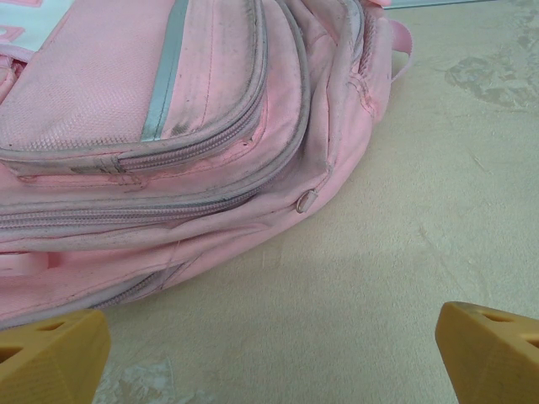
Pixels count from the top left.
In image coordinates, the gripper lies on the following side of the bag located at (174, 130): right.
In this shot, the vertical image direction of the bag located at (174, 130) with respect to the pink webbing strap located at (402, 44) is down.
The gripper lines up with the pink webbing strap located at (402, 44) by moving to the right.
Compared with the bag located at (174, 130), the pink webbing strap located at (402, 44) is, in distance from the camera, farther.
